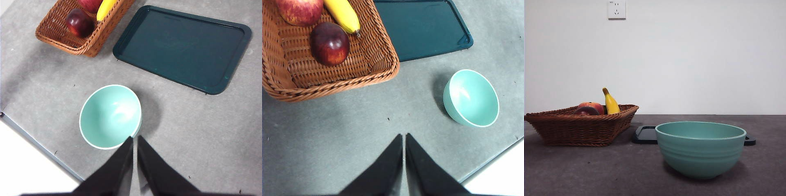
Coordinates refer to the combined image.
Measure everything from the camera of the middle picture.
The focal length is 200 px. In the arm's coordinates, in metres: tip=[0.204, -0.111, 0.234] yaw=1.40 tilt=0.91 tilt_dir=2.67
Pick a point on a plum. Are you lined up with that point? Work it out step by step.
Plum: at (330, 44)
Spot straight below the gripper: (355, 175)
Error right in the image ≈ -0.068 m
Error up in the image ≈ 0.170 m
Image right, in the arm's axes = (cos(yaw), sin(yaw)) = (cos(1.40), sin(1.40)) = (0.170, 0.985)
Image up, in the arm's axes = (-sin(yaw), cos(yaw)) = (-0.985, 0.170)
Move = error right × image right + error up × image up = -0.068 × (0.170, 0.985) + 0.170 × (-0.985, 0.170) = (-0.179, -0.038) m
New position = tip + move = (0.204, -0.111) + (-0.179, -0.038) = (0.025, -0.149) m
Length of the move = √((-0.179)² + (-0.038)²) = 0.183 m
Lined up (within 0.02 m)? 0.183 ≥ 0.02, so no
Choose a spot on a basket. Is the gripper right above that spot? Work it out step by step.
Basket: at (375, 74)
Spot straight below the gripper: (355, 175)
Error right in the image ≈ 0.005 m
Error up in the image ≈ 0.141 m
Image right, in the arm's axes = (cos(yaw), sin(yaw)) = (cos(1.40), sin(1.40)) = (0.170, 0.985)
Image up, in the arm's axes = (-sin(yaw), cos(yaw)) = (-0.985, 0.170)
Move = error right × image right + error up × image up = 0.005 × (0.170, 0.985) + 0.141 × (-0.985, 0.170) = (-0.138, 0.029) m
New position = tip + move = (0.204, -0.111) + (-0.138, 0.029) = (0.066, -0.082) m
Length of the move = √((-0.138)² + 0.029²) = 0.141 m
Lined up (within 0.02 m)? 0.141 ≥ 0.02, so no
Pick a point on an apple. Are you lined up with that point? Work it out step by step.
Apple: at (298, 5)
Spot straight below the gripper: (355, 175)
Error right in the image ≈ -0.121 m
Error up in the image ≈ 0.222 m
Image right, in the arm's axes = (cos(yaw), sin(yaw)) = (cos(1.40), sin(1.40)) = (0.170, 0.985)
Image up, in the arm's axes = (-sin(yaw), cos(yaw)) = (-0.985, 0.170)
Move = error right × image right + error up × image up = -0.121 × (0.170, 0.985) + 0.222 × (-0.985, 0.170) = (-0.239, -0.081) m
New position = tip + move = (0.204, -0.111) + (-0.239, -0.081) = (-0.035, -0.192) m
Length of the move = √((-0.239)² + (-0.081)²) = 0.252 m
Lined up (within 0.02 m)? 0.252 ≥ 0.02, so no
